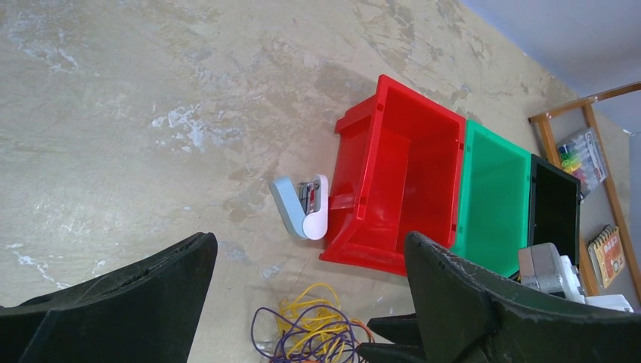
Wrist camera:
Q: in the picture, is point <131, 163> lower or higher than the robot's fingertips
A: higher
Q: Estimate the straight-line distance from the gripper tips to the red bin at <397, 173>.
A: 27.3 centimeters
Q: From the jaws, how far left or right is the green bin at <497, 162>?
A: 23.7 centimeters to the right
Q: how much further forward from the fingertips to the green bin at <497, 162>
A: 22.8 centimeters
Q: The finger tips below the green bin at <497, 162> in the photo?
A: yes
